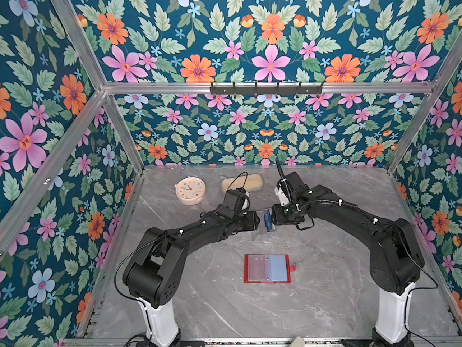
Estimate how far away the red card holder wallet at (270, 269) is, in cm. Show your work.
Edges: (244, 269), (296, 269)
True span ~ 18.4 cm
Span in pixels = 296 - 244 = 52 px
Focal length ~ 260 px
Depth = focal length * true span / span in pixels = 260 * 18.4 / 52 = 92.0 cm
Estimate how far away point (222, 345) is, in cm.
78.5
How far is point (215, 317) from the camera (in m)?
0.831
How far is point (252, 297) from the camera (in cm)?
86.9
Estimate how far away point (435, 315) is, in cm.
82.9
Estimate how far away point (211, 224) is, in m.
0.666
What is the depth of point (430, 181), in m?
1.014
